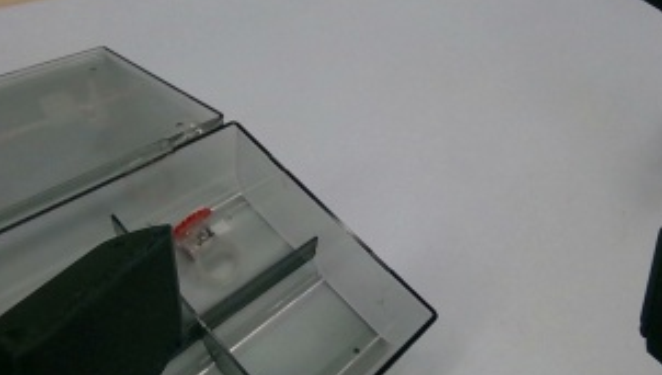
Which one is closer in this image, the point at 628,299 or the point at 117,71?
the point at 628,299

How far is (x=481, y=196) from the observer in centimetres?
28.1

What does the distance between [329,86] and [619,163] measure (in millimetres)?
210

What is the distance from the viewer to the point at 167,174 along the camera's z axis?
0.709 ft

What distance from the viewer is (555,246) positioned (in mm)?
265

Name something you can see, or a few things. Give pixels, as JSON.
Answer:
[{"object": "open clear compartment box", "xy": [364, 277]}]

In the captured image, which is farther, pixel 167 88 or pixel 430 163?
pixel 430 163

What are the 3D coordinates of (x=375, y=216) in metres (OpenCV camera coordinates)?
(0.025, 0.016, 0.260)

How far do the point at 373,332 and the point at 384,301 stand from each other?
27 millimetres

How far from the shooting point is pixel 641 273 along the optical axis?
0.862ft

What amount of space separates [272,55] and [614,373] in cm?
28.0

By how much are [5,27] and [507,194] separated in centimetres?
32.5

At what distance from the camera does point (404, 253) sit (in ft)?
0.811

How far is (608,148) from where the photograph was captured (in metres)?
0.330

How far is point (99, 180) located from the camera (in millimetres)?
195

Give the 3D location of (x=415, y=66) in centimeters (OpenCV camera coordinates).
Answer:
(6.3, -8.9, 35.3)

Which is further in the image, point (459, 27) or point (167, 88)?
point (459, 27)

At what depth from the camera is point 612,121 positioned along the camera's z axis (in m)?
0.352
